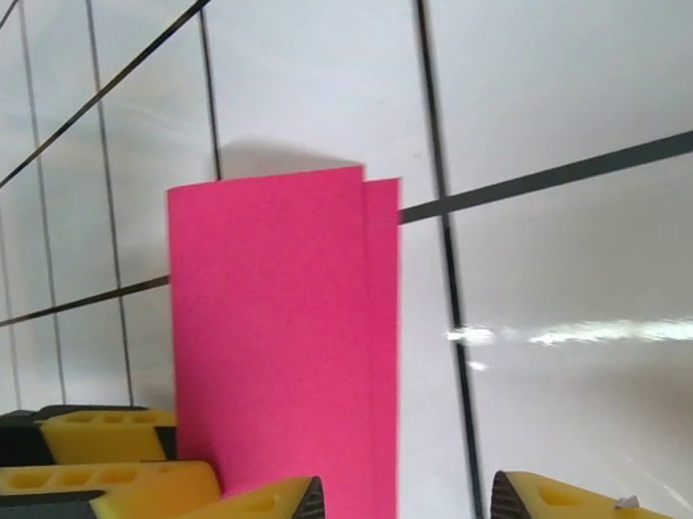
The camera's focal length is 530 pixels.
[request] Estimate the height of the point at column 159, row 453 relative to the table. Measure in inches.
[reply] Relative to the table, the height of the point at column 159, row 453 is 0.8 in.
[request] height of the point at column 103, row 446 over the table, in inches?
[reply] The point at column 103, row 446 is 1.4 in above the table.
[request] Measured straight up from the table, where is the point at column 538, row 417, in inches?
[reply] Measured up from the table, the point at column 538, row 417 is at 0.0 in.
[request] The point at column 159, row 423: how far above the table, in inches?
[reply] Measured up from the table, the point at column 159, row 423 is at 0.7 in.
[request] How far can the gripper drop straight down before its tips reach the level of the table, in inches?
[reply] The tool tip's height over the table is 1.6 in.
